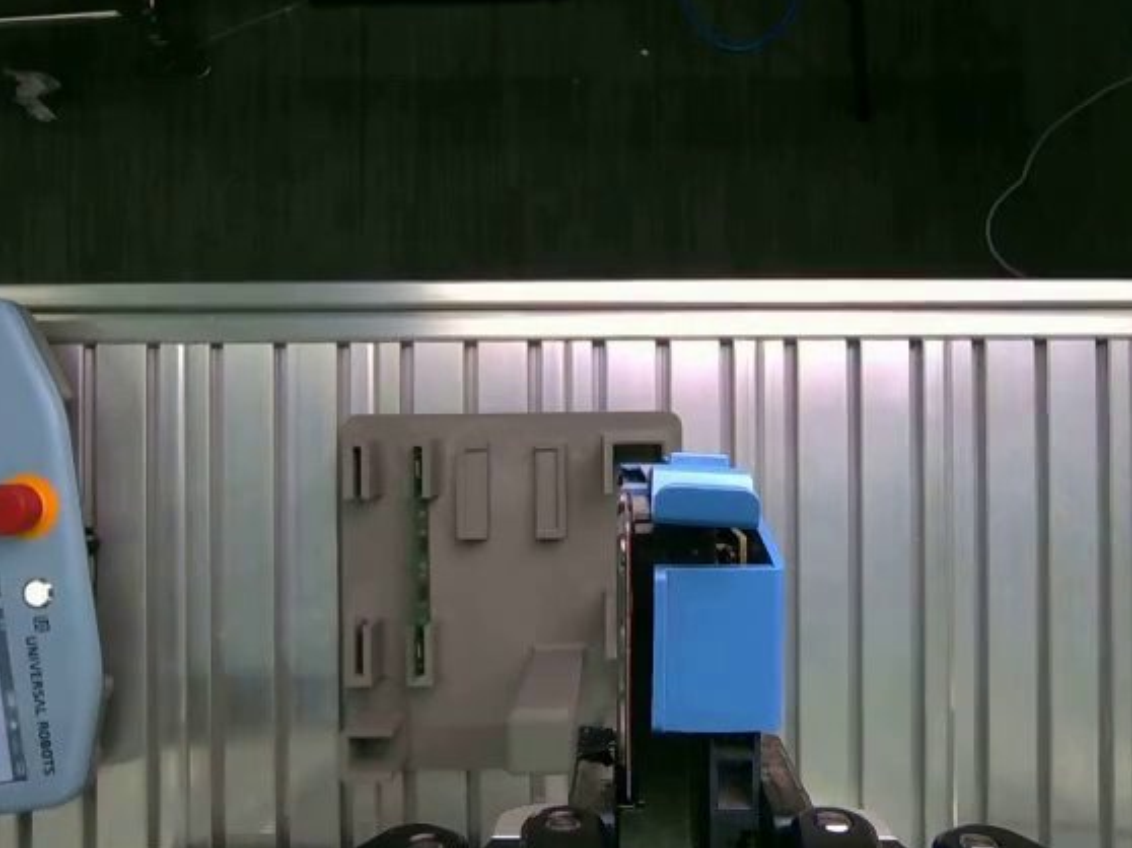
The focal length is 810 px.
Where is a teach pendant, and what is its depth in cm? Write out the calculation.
Pixel: (25, 619)
Edges: (43, 339), (43, 808)
Apparent size = 808 − 339 = 469 px
Actual size ≈ 26.9 cm
Distance = focal length × actual size / apparent size = 810 × 26.9 / 469 = 46.5 cm
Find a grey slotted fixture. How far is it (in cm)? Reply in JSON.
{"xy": [493, 599], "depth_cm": 48.8}
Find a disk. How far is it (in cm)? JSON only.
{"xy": [713, 619], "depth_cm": 11.4}
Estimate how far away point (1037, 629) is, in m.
0.503
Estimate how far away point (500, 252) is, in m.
1.299
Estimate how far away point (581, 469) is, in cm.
48.9
